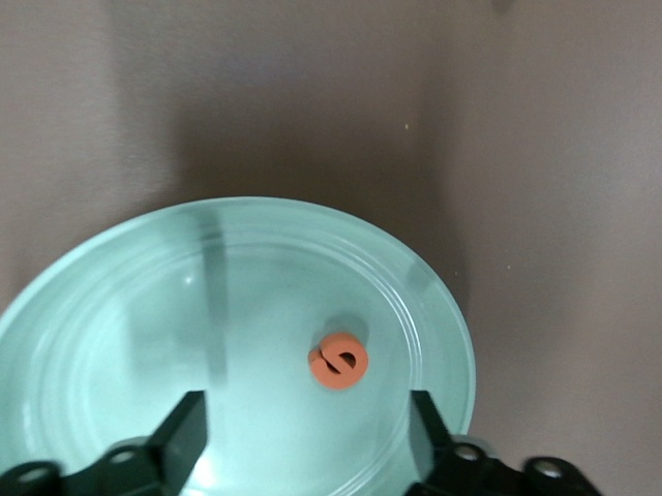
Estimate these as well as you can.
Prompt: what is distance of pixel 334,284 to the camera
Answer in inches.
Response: The depth is 6.5 inches.

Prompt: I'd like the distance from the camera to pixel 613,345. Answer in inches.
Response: About 8.9 inches.

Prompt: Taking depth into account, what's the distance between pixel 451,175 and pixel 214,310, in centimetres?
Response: Straight line: 11.5 centimetres.

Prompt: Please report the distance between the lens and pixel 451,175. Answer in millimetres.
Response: 174 millimetres.

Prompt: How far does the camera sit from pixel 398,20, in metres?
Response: It's 0.152 metres away.

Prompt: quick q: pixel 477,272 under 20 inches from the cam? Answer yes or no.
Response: Yes.

